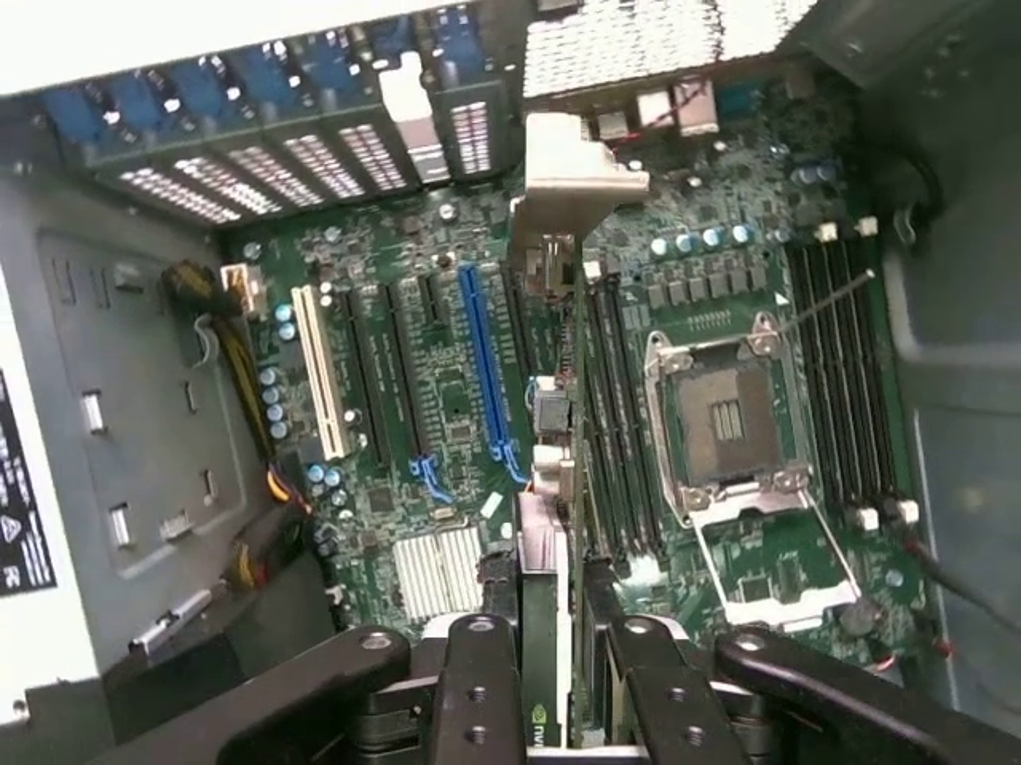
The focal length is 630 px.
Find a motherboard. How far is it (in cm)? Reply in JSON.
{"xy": [402, 341], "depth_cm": 31.6}
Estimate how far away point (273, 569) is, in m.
0.263
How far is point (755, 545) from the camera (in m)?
0.325
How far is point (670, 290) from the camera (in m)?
0.311
